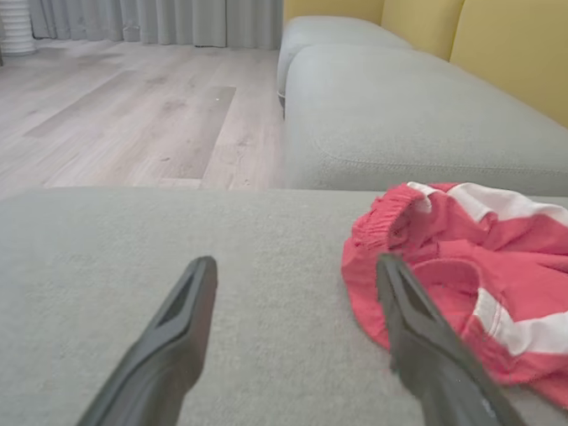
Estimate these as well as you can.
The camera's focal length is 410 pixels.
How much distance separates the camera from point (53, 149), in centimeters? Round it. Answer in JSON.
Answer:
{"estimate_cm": 150}
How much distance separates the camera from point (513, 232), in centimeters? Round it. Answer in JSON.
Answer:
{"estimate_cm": 31}
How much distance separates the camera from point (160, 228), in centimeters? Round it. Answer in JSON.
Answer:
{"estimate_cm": 37}
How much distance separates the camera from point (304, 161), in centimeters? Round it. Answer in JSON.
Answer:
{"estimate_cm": 72}
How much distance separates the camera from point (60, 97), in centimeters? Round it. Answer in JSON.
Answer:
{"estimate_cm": 207}
